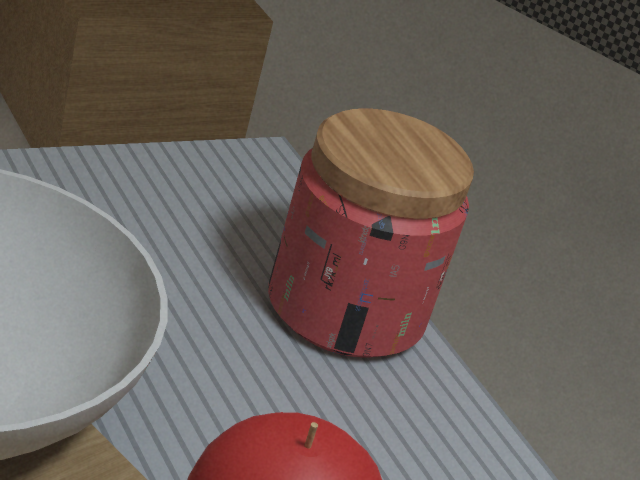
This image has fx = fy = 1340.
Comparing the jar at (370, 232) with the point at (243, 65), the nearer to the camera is the jar at (370, 232).
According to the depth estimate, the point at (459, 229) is 0.6 m from the camera.
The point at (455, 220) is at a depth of 0.6 m.
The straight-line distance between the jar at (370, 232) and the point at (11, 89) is 1.6 m.
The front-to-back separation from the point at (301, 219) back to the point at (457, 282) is 1.4 m.
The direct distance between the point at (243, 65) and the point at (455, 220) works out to 1.4 m.
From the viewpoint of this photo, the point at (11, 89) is 2.1 m away.
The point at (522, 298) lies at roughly 2.1 m from the camera.
